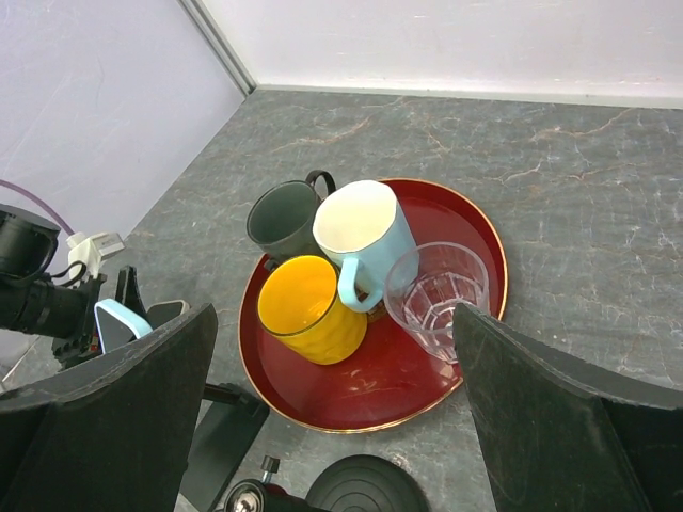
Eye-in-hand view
Okay, the spot at column 97, row 225 versus the spot at column 555, row 58: which one's closer to the camera?
spot at column 555, row 58

At what distance from the camera does the spot at column 587, row 198 appear? (Unit: m) Roughly is fine. Just the number.
0.42

What's the length of the vector from the spot at column 585, row 54 to the spot at column 555, row 58? (Unit: m) Roughly is fine. Just the number.
0.03

What's the camera depth reading for the spot at column 330, row 84? (Unit: m) Roughly is fine. Just the number.
0.76

does the camera sit more than 0.88 m from the spot at column 345, row 139
No

What is the distance between the spot at column 97, row 225 and the spot at column 330, row 84, measured point to point? (Unit: m) Roughly is fine. Just the number.
0.51

how much further back is the spot at column 585, row 54 compared to the spot at column 450, row 304
(Unit: m) Roughly is fine. Just the number.
0.08

